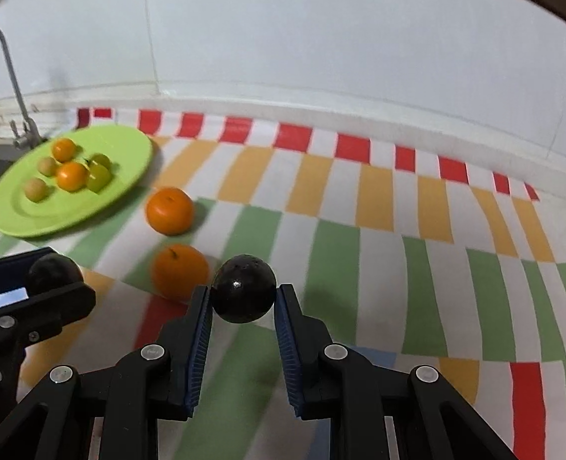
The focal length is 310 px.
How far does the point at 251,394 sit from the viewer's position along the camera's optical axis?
0.162 meters

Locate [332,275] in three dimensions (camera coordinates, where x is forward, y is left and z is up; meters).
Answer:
(0.230, -0.038, -0.035)

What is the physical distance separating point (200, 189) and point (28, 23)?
480mm

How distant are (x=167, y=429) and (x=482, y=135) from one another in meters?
0.443

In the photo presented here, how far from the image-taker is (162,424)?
0.142m

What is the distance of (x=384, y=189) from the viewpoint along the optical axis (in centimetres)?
31.1

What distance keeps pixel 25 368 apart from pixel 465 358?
0.310m

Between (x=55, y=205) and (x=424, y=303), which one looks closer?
(x=424, y=303)

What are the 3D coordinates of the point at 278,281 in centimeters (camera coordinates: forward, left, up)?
(22.3, 0.3, -3.7)

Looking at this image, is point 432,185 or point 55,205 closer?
point 55,205

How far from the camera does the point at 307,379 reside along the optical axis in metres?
0.074

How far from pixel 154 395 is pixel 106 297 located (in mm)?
168

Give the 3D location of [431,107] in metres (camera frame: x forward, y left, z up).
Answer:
(0.332, -0.190, 0.148)

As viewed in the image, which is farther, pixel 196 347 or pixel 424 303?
pixel 424 303

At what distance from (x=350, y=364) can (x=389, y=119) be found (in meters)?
0.336

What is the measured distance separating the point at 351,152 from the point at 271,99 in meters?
0.121

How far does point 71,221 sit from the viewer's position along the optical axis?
0.226 metres

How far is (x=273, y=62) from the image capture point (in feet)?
1.099

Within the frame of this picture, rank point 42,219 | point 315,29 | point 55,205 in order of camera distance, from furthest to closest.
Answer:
1. point 315,29
2. point 55,205
3. point 42,219

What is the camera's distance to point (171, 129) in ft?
1.257

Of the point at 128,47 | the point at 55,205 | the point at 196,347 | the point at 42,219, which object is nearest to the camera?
the point at 196,347

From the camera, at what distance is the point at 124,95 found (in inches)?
15.32

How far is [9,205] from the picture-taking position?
24.4 centimetres
